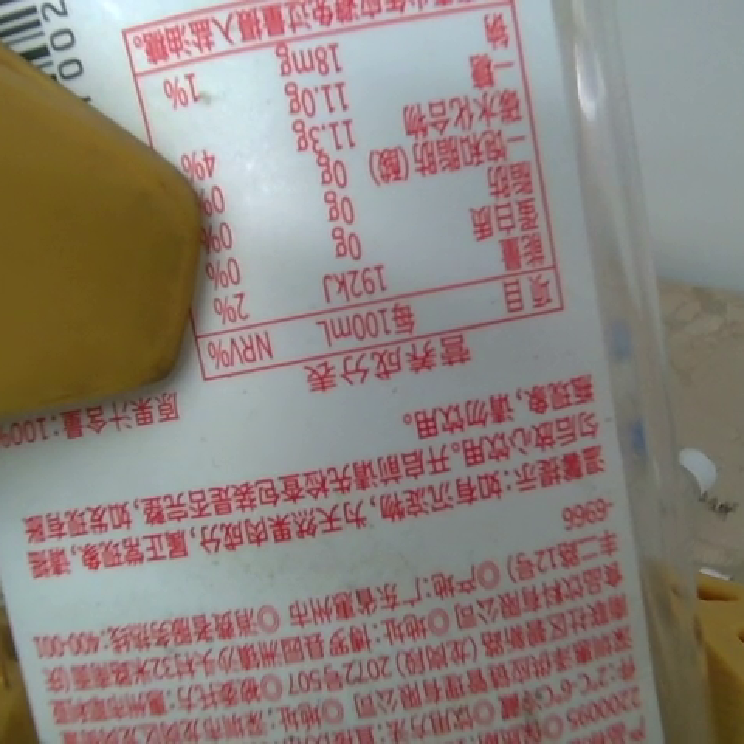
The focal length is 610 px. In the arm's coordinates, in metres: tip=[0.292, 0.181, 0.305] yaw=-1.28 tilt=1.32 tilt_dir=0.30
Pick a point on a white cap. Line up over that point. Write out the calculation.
White cap: at (695, 461)
Going straight down, the gripper lands at: (411, 588)
Error right in the picture: about 0.176 m
Error up in the picture: about 0.219 m
Picture right, in the arm's axes = (cos(yaw), sin(yaw)) = (cos(-1.28), sin(-1.28)) = (0.287, -0.958)
Picture up, in the arm's axes = (-sin(yaw), cos(yaw)) = (0.958, 0.287)
Move = error right * picture right + error up * picture up = 0.176 * (0.287, -0.958) + 0.219 * (0.958, 0.287) = (0.260, -0.106) m
Target = tip + move = (0.292, 0.181) + (0.260, -0.106) = (0.552, 0.075) m
Length of the move = sqrt(0.260^2 + (-0.106)^2) = 0.281 m
Lined up already (within 0.02 m)? 0.281 >= 0.02, so no
